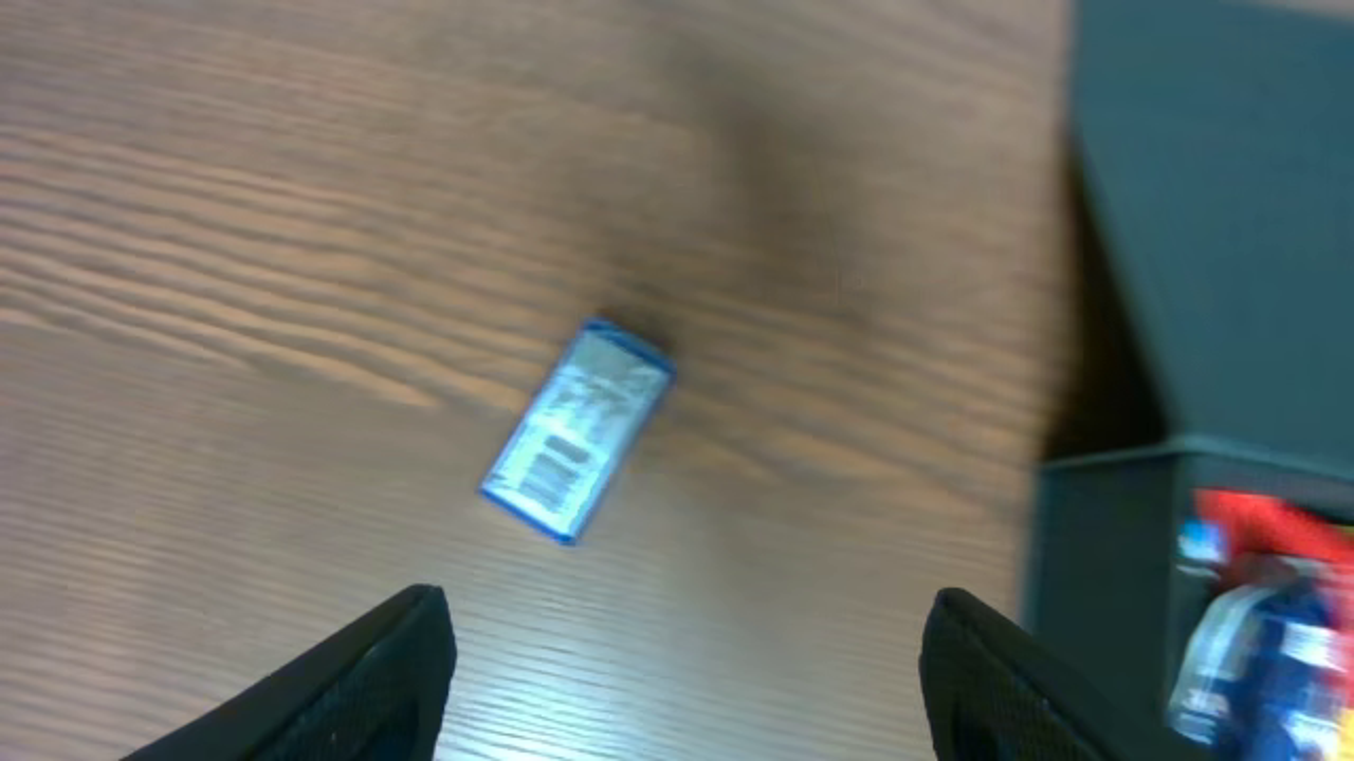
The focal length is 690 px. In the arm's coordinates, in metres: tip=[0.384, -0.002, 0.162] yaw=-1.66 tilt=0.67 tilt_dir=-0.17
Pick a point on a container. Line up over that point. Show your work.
Container: at (1238, 235)
Going straight down, the gripper lands at: (650, 563)
Offset right in the image ≈ 0.225 m
Offset up in the image ≈ 0.126 m
Image right, in the arm's axes = (cos(yaw), sin(yaw)) = (cos(-1.66), sin(-1.66)) = (-0.089, -0.996)
Image up, in the arm's axes = (-sin(yaw), cos(yaw)) = (0.996, -0.089)
Move = offset right * image right + offset up * image up = 0.225 * (-0.089, -0.996) + 0.126 * (0.996, -0.089) = (0.105, -0.235) m
Target = tip + move = (0.384, -0.002) + (0.105, -0.235) = (0.489, -0.237) m
Distance to move = sqrt(0.105^2 + (-0.235)^2) = 0.257 m
Already lined up (within 0.02 m)? 0.257 >= 0.02, so no
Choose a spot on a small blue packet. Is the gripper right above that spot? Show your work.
Small blue packet: at (576, 430)
Going straight down, the gripper lands at: (650, 563)
Offset right in the image ≈ -0.028 m
Offset up in the image ≈ 0.048 m
Image right, in the arm's axes = (cos(yaw), sin(yaw)) = (cos(-1.66), sin(-1.66)) = (-0.089, -0.996)
Image up, in the arm's axes = (-sin(yaw), cos(yaw)) = (0.996, -0.089)
Move = offset right * image right + offset up * image up = -0.028 * (-0.089, -0.996) + 0.048 * (0.996, -0.089) = (0.050, 0.024) m
Target = tip + move = (0.384, -0.002) + (0.050, 0.024) = (0.434, 0.022) m
Distance to move = sqrt(0.050^2 + 0.024^2) = 0.055 m
Lined up (within 0.02 m)? 0.055 >= 0.02, so no
